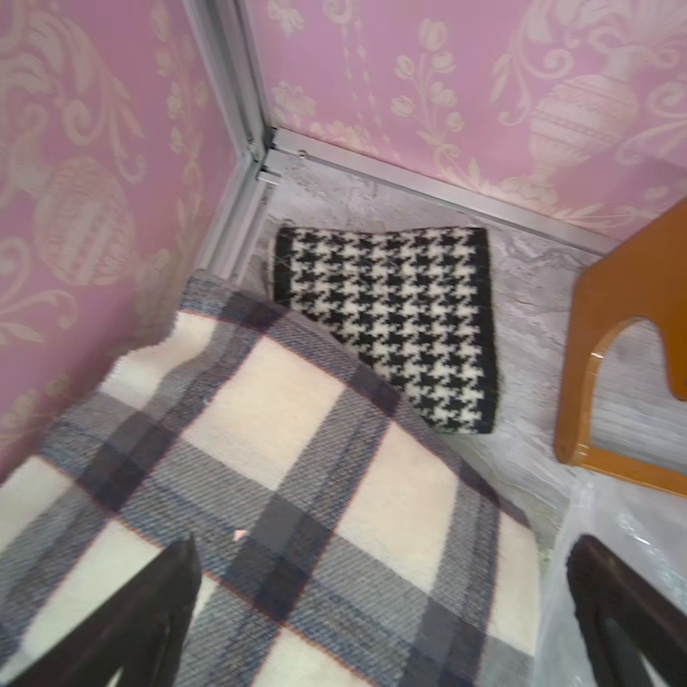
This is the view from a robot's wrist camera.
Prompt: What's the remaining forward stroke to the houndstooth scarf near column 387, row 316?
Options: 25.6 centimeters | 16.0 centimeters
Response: 25.6 centimeters

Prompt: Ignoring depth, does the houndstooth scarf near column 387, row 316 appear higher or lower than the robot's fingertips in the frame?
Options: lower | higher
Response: higher

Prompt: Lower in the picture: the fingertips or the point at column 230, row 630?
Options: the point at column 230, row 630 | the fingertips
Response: the point at column 230, row 630

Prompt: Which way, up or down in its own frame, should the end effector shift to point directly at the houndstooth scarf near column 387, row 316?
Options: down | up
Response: down

